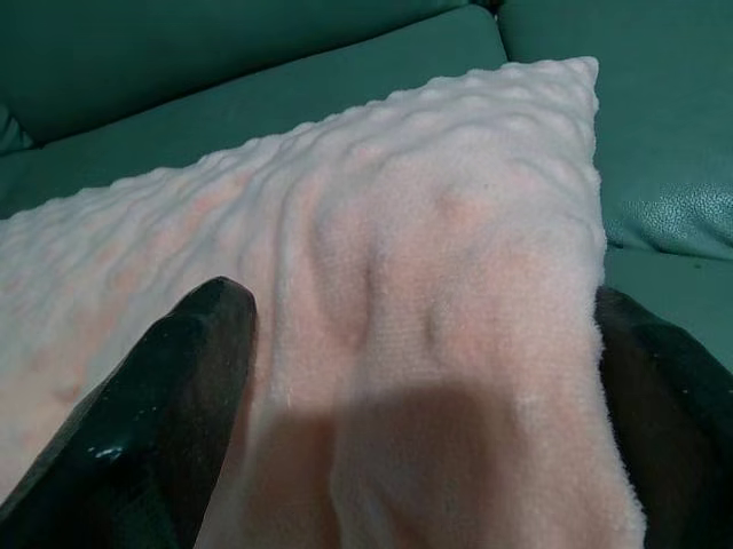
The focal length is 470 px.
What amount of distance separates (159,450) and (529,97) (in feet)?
0.48

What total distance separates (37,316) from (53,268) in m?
0.03

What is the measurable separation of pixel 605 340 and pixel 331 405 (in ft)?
0.18

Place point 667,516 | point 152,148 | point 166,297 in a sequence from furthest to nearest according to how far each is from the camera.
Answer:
point 152,148 > point 166,297 > point 667,516

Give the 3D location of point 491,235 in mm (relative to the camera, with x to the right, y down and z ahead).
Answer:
(23, -6, 86)

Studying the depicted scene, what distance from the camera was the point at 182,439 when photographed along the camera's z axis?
67 millimetres

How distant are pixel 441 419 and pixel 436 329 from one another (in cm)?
1.5

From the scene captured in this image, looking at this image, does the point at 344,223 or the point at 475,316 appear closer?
the point at 475,316

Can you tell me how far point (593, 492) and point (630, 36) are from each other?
0.33 meters

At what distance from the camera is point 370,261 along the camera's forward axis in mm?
98

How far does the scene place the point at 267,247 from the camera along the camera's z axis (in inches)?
4.97

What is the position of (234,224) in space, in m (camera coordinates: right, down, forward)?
(-0.042, -0.014, 0.146)

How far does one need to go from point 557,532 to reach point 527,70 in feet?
0.56

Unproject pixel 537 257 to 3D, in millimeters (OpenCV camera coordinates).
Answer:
(29, -2, 80)

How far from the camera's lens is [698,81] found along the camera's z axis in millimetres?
265

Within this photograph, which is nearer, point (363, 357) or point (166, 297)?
point (363, 357)

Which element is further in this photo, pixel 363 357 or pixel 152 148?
pixel 152 148

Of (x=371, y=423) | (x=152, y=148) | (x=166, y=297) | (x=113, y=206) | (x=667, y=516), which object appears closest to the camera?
(x=667, y=516)

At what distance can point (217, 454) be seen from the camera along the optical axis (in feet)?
0.26

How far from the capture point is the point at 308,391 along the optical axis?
0.10 metres

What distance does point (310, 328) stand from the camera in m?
0.10

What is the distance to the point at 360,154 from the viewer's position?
0.12m

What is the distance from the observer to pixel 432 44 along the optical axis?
0.39 m
